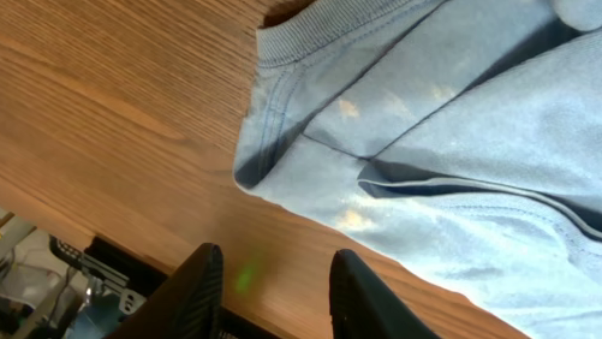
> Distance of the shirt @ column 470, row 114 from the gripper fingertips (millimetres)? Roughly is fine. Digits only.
117
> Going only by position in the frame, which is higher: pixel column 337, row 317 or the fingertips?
the fingertips
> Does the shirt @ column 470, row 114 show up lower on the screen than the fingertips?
no
